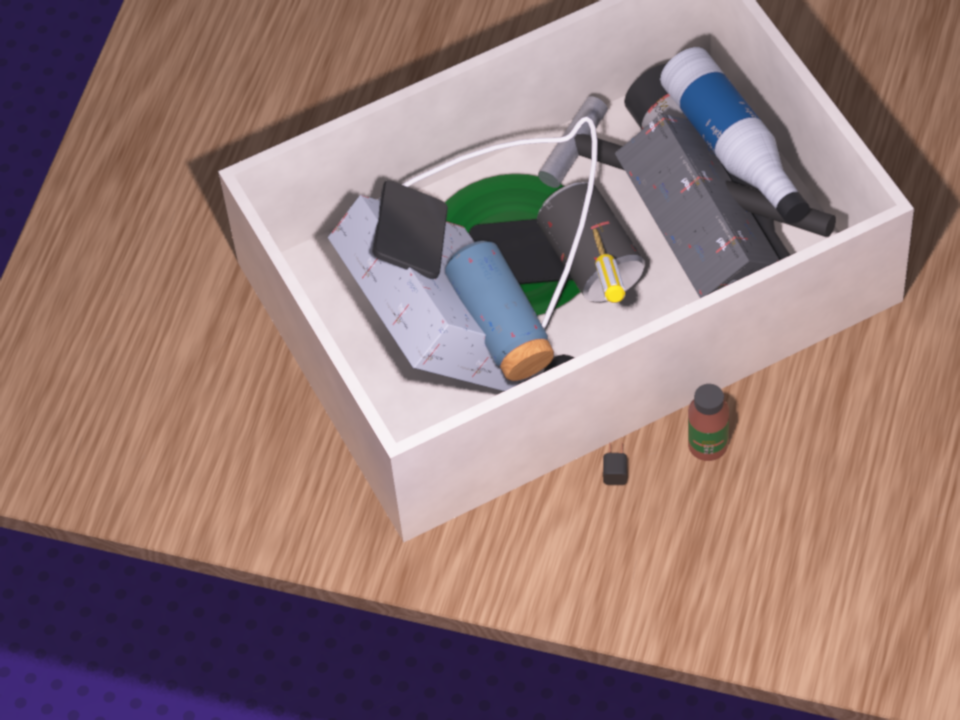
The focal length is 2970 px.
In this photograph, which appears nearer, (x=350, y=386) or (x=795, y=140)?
(x=350, y=386)

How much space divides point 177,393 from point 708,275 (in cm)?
57.8

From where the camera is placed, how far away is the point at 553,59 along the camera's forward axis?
3222 mm

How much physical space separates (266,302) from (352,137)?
201mm

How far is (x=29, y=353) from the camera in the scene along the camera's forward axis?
3201mm

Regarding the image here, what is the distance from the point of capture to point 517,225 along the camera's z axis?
3.212 metres

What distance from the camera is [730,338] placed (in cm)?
305.6

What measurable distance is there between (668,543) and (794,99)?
50.9cm

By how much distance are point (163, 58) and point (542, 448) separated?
28.11 inches

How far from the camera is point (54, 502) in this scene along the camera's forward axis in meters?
3.098

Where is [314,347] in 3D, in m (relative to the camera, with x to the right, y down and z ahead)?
(-0.169, -0.013, 3.034)

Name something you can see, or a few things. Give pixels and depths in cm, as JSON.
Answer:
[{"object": "can", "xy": [599, 216], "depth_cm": 311.6}, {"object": "screwdriver", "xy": [608, 273], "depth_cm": 300.7}]

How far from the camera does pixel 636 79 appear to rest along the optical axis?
326.7 cm

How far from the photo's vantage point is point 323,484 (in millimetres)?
3093

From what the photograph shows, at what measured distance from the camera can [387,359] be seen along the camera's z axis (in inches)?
124.74

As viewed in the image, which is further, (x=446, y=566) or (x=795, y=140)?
(x=795, y=140)

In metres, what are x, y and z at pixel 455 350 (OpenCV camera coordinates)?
(-0.025, -0.010, 2.981)
